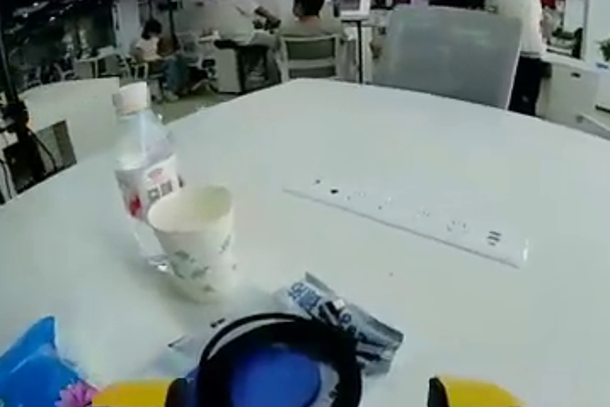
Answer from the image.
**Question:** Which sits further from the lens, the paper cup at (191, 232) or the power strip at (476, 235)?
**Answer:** power strip

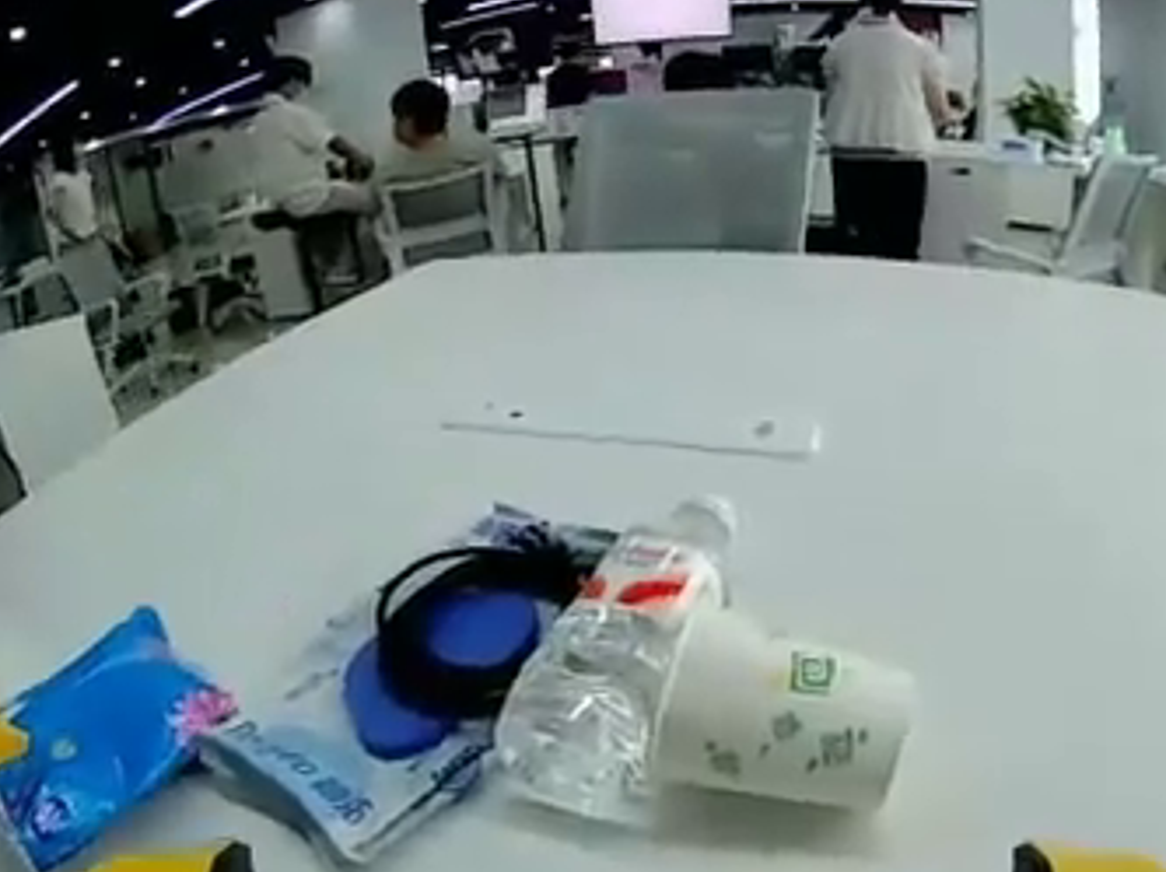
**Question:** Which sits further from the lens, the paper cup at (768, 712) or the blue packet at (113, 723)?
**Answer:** blue packet

